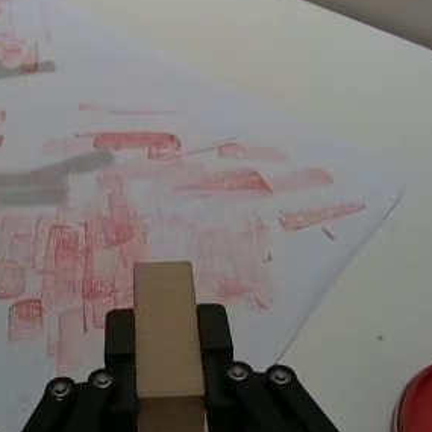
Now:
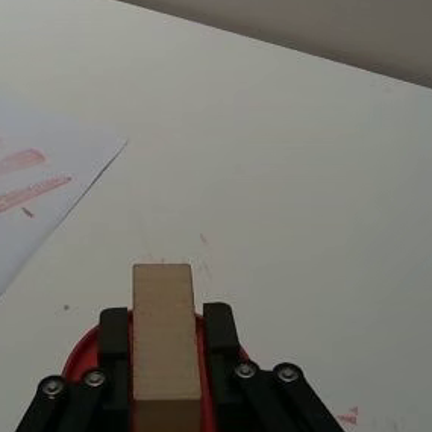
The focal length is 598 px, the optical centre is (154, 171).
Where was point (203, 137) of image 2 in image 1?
out of view
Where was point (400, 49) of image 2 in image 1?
out of view
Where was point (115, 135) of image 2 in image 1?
[401, 169]
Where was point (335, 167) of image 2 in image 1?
out of view
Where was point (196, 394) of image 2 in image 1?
moved
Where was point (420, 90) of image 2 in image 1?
out of view
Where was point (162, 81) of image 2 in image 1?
out of view
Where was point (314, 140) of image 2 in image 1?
out of view
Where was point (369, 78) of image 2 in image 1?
out of view
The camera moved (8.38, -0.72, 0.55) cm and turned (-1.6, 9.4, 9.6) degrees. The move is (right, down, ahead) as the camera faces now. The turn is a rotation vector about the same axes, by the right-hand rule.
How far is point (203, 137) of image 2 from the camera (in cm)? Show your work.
Match in image 1: out of view, so can't triangulate
Estimated depth ≈ 28.6 cm
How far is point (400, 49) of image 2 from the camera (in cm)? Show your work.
Match in image 1: out of view, so can't triangulate
Estimated depth ≈ 35.9 cm
